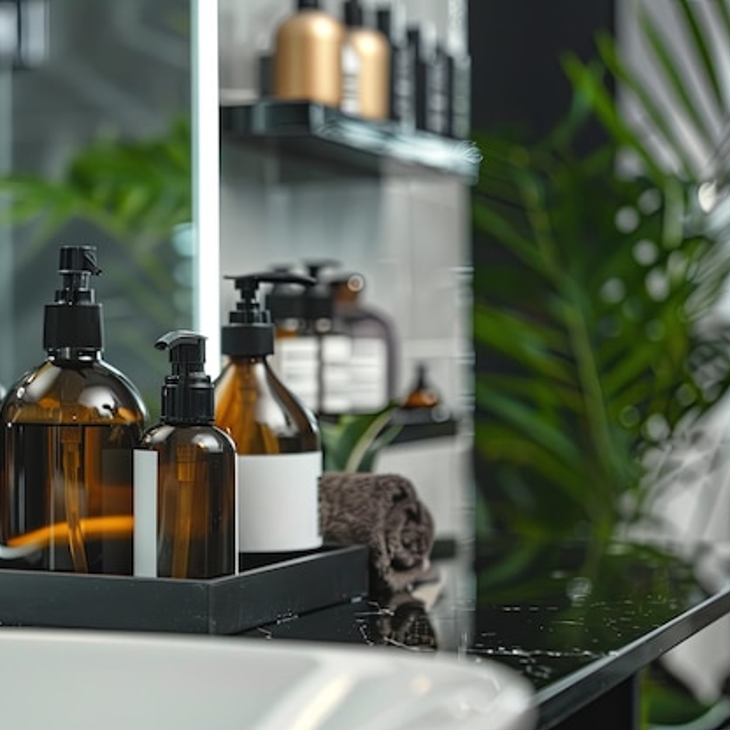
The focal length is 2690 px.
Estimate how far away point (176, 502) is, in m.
1.550
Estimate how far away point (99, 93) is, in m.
2.072
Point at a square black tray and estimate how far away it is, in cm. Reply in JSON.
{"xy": [134, 595], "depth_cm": 152.7}
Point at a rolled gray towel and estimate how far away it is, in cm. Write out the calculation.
Pixel: (378, 523)
Edges: (327, 472), (425, 571)
Span in the image = sqrt((425 - 327)^2 + (571 - 472)^2) = 139 px
Actual span: about 9.1 cm
Distance from the camera = focal length * actual span / span in the image = 2690 * 9.1 / 139 = 176.1 cm
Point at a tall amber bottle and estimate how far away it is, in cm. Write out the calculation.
Pixel: (71, 443)
Edges: (67, 569), (78, 246)
Span in the image = sqrt((78 - 67)^2 + (569 - 246)^2) = 323 px
Actual span: about 19.1 cm
Distance from the camera = focal length * actual span / span in the image = 2690 * 19.1 / 323 = 159.1 cm
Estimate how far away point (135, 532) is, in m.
1.565
